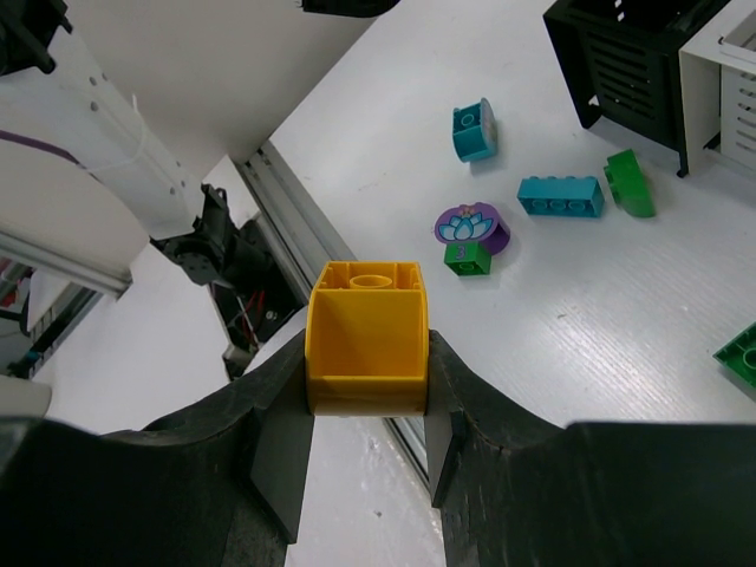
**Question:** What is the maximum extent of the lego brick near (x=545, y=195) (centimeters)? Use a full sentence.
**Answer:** The estimated length of the lego brick near (x=545, y=195) is 6.8 cm.

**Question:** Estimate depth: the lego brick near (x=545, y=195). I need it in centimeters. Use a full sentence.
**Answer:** The camera is separated from the lego brick near (x=545, y=195) by 38.9 cm.

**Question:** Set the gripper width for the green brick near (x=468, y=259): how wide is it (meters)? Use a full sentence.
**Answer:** The span of the green brick near (x=468, y=259) from edge to edge is 0.042 m.

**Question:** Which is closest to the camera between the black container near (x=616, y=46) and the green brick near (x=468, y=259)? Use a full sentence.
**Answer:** Between the green brick near (x=468, y=259) and the black container near (x=616, y=46), the nearer to the camera turns out to be the black container.

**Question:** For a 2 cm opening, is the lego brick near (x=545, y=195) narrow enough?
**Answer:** No

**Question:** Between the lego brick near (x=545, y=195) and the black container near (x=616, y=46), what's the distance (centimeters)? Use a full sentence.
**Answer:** The black container near (x=616, y=46) lies at a distance from the lego brick near (x=545, y=195) of about 12.2 cm.

